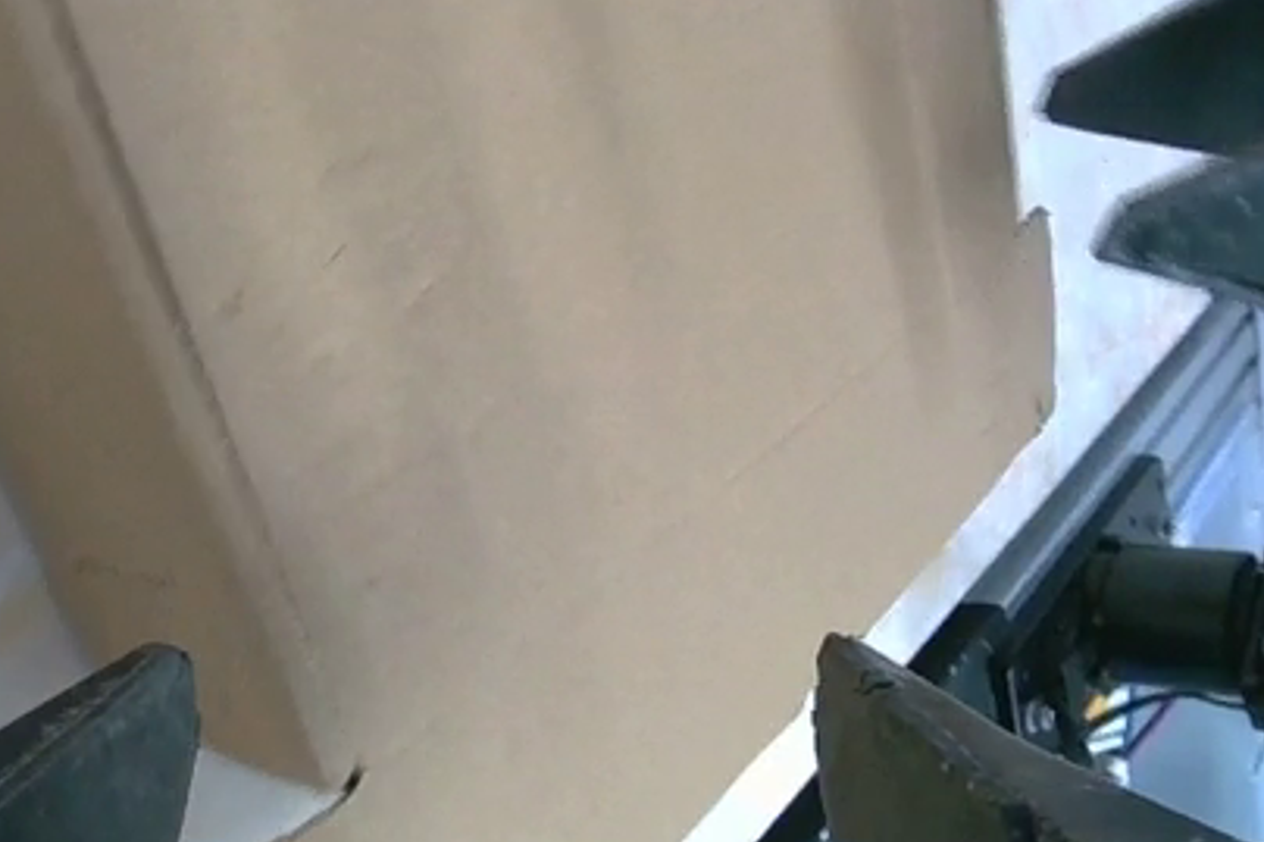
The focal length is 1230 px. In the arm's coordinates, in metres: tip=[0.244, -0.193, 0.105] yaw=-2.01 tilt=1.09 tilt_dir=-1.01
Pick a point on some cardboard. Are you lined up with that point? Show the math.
Cardboard: pixel (452, 198)
Spot straight below the gripper: (348, 650)
Offset right in the image ~ 0.016 m
Offset up in the image ~ 0.064 m
Image right, in the arm's axes = (cos(yaw), sin(yaw)) = (cos(-2.01), sin(-2.01)) = (-0.425, -0.905)
Image up, in the arm's axes = (-sin(yaw), cos(yaw)) = (0.905, -0.425)
Move = offset right * image right + offset up * image up = 0.016 * (-0.425, -0.905) + 0.064 * (0.905, -0.425) = (0.051, -0.042) m
Goal = tip + move = (0.244, -0.193) + (0.051, -0.042) = (0.295, -0.235) m
Length of the move = sqrt(0.051**2 + (-0.042)**2) = 0.066 m
Lined up (within 0.02 m)? 0.066 >= 0.02, so no
